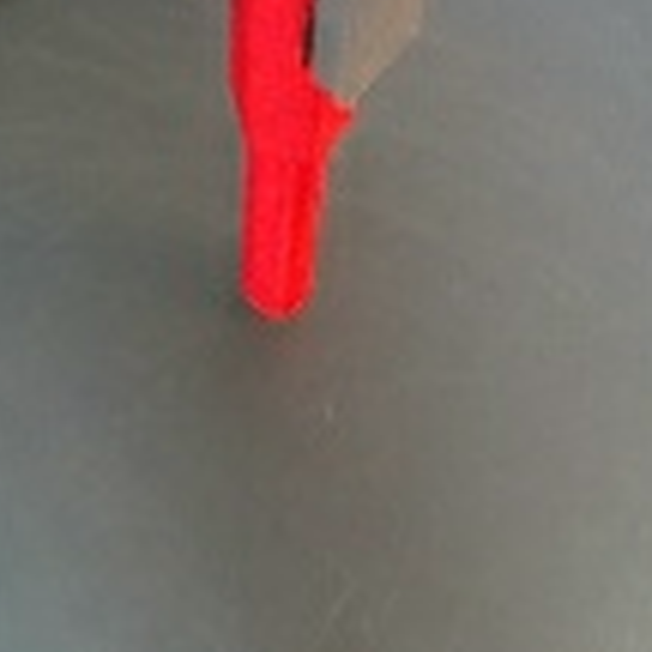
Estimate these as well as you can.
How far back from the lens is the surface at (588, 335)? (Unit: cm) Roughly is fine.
Approximately 21 centimetres.
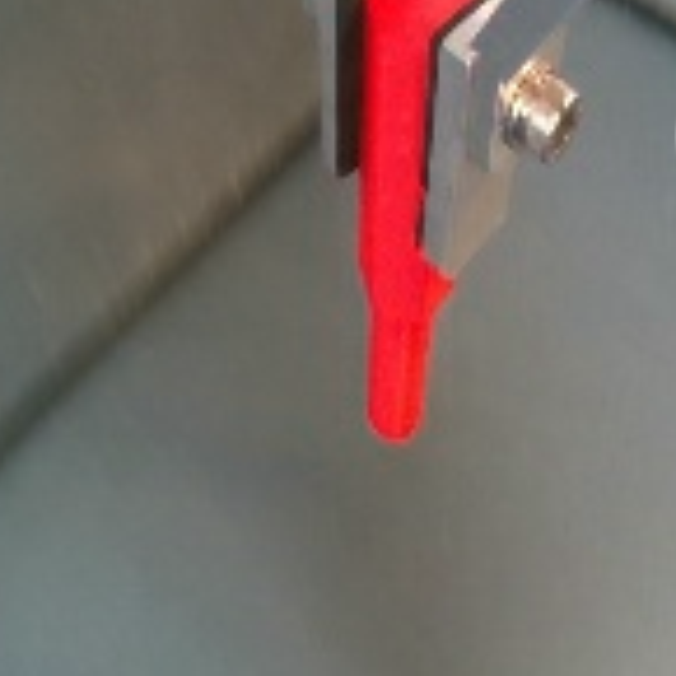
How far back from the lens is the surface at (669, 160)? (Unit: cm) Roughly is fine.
Approximately 29 centimetres.
